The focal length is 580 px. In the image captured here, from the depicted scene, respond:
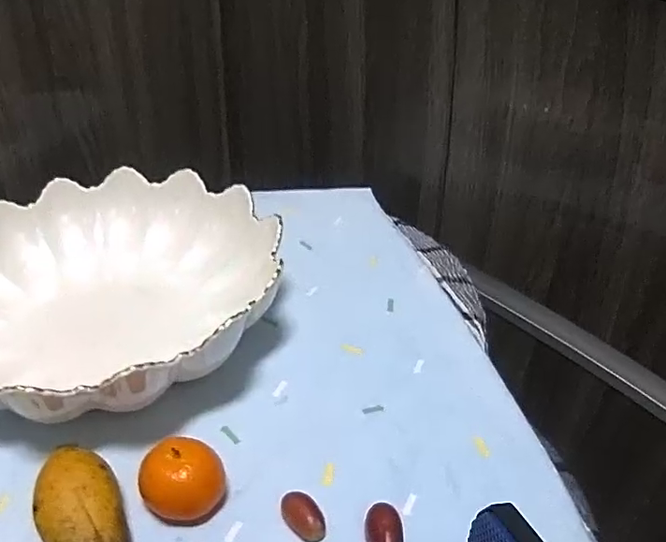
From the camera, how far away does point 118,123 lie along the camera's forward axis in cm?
70.2

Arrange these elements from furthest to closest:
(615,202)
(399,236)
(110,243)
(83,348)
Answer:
(399,236), (110,243), (615,202), (83,348)

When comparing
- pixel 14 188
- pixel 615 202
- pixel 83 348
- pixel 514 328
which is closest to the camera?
pixel 83 348

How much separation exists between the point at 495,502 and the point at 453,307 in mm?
173

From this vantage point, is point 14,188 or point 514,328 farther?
point 14,188

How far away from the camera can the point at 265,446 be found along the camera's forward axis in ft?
1.070

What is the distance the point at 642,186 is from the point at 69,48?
62.6 centimetres

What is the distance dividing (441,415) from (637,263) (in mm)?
240

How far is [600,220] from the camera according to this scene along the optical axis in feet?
1.511

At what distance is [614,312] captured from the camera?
47.7cm

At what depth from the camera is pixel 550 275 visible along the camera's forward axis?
52.1cm

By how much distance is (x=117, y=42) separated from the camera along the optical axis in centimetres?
65.3

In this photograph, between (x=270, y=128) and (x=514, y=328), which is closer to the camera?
(x=514, y=328)

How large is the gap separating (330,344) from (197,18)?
0.537 m

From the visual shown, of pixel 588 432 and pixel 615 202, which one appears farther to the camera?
pixel 588 432

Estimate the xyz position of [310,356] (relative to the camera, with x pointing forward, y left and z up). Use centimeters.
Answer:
(39.5, 1.5, -5.9)

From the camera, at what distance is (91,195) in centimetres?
48.5

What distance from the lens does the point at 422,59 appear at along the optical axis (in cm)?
53.8

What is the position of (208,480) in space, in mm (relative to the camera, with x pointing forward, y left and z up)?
(272, 61, -106)

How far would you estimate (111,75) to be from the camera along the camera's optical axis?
667 millimetres

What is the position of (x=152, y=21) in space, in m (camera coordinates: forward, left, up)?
(0.675, 0.220, 0.330)

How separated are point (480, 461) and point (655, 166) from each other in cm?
27.5

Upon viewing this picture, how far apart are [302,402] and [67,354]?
0.568ft
